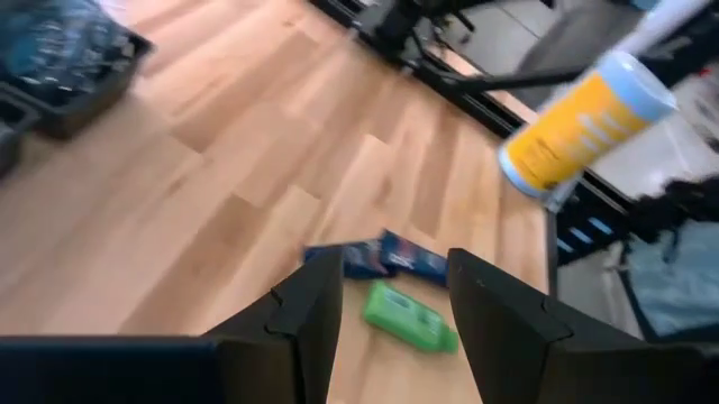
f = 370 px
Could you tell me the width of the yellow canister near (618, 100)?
10.2 cm.
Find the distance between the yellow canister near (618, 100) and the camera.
47.1 cm.
